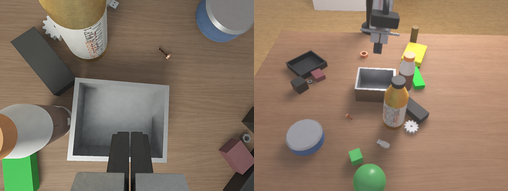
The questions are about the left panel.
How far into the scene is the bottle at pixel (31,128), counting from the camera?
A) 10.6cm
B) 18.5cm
A) 10.6cm

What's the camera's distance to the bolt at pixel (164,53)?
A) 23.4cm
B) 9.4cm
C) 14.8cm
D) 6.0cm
A) 23.4cm

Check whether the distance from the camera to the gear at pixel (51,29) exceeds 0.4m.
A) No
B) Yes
A) No

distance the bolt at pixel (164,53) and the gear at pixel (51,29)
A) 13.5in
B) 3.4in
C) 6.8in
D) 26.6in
C) 6.8in

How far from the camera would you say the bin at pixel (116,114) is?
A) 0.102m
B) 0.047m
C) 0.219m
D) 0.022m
C) 0.219m

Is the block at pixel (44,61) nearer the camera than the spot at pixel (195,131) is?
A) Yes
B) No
A) Yes

